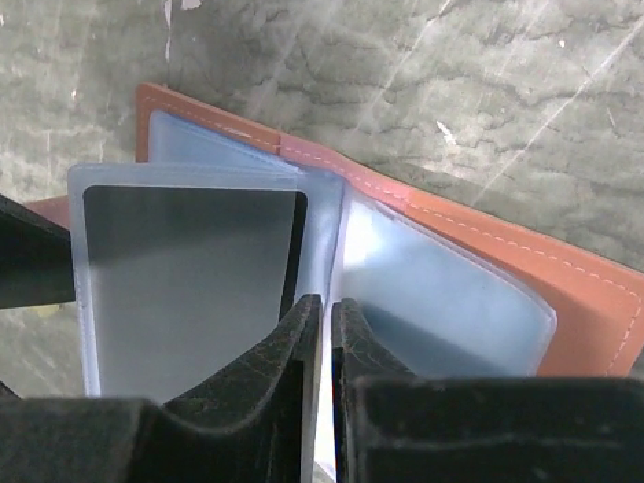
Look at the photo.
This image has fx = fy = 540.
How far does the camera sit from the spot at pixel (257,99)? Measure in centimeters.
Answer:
~15.4 cm
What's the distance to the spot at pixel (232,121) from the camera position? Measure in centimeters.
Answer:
~15.8 cm
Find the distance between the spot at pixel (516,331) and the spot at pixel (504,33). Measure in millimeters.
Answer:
~66 mm
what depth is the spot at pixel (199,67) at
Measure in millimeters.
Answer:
~163 mm
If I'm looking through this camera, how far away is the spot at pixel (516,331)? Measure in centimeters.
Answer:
~12.3 cm
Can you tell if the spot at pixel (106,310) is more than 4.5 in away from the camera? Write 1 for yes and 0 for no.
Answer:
1
